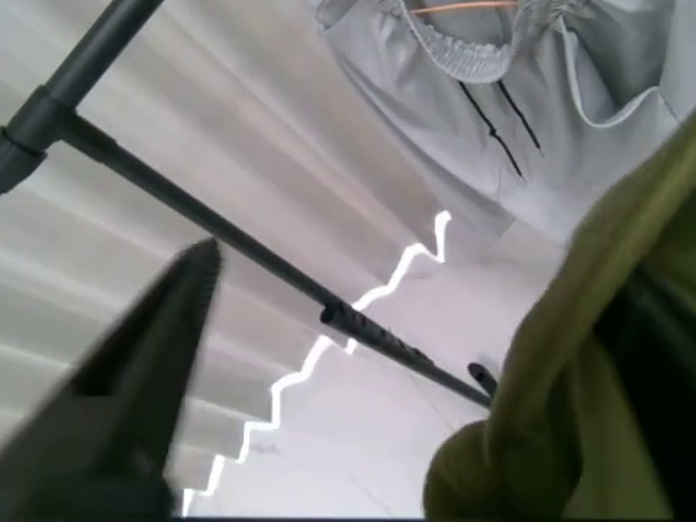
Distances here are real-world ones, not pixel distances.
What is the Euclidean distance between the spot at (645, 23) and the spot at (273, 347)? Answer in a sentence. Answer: The distance of the spot at (645, 23) from the spot at (273, 347) is about 4.1 ft.
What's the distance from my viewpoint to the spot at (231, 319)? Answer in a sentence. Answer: The photo places the spot at (231, 319) at a depth of 4.3 ft.
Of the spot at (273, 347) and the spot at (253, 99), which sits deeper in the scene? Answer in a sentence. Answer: Of the spot at (273, 347) and the spot at (253, 99), the one with the larger depth is the spot at (273, 347).
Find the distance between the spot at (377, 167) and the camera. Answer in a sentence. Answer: The camera is separated from the spot at (377, 167) by 4.2 ft.
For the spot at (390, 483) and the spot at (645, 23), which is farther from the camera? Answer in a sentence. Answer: Ranking the spot at (390, 483) and the spot at (645, 23) by depth, the farther comes out as the spot at (390, 483).
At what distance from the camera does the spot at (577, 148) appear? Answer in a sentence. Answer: From where the picture was taken, the spot at (577, 148) is about 1.8 ft away.
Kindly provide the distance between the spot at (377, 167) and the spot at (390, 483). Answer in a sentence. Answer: The Euclidean distance from the spot at (377, 167) to the spot at (390, 483) measures 2.8 ft.
